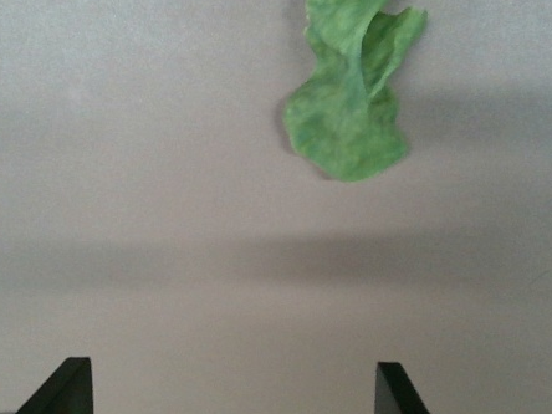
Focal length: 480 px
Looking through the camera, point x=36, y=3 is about 27cm away.
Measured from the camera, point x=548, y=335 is 33cm away.
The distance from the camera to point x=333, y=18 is 24cm.
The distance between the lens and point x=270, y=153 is 29cm.
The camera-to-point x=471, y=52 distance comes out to 28cm.
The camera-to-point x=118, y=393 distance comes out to 34cm.
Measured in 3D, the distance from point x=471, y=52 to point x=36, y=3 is 25cm.
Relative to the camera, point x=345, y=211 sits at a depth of 30cm.
